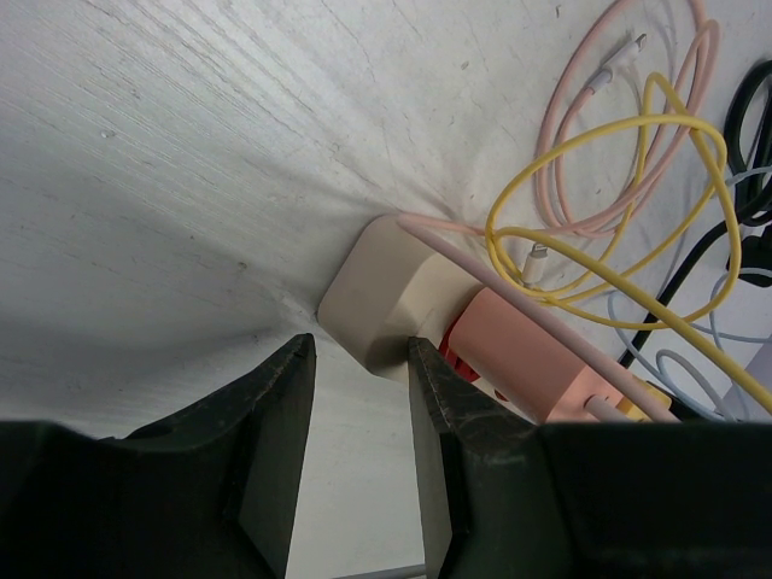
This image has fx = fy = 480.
**Question:** to reach the black plug do the jaws go right? Return a boolean.
**Answer:** True

**Question:** find the forward offset of the black plug from the fingertips along the gripper's pointing direction
Use centimeters.
**Answer:** 19.3 cm.

